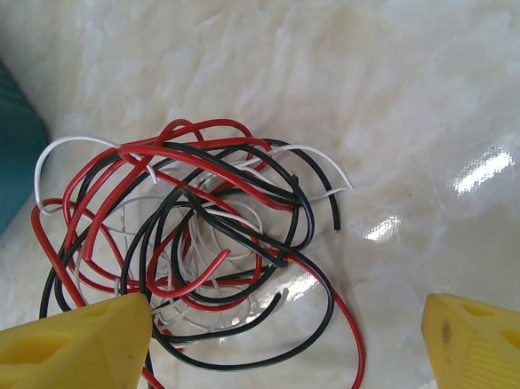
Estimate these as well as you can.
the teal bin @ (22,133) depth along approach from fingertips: 163 millimeters.
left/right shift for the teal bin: 182 millimeters to the left.
